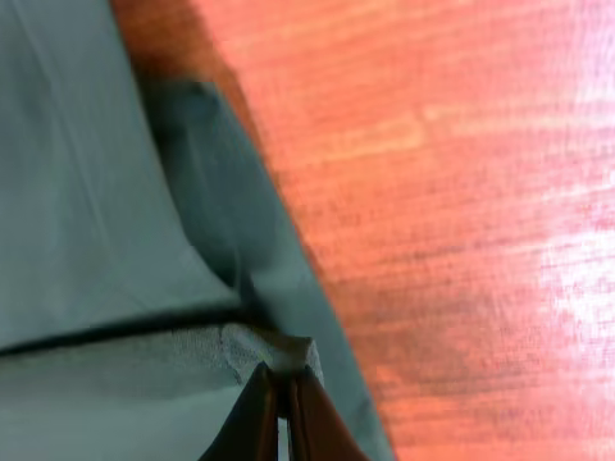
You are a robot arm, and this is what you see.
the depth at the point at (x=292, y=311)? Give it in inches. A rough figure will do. 4 inches
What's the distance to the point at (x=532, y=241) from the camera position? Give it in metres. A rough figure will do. 0.10 metres
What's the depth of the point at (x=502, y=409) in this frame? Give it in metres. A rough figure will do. 0.12 metres
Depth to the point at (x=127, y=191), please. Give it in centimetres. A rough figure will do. 10 centimetres
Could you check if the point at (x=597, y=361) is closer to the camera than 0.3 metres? Yes
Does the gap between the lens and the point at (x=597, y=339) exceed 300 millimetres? No
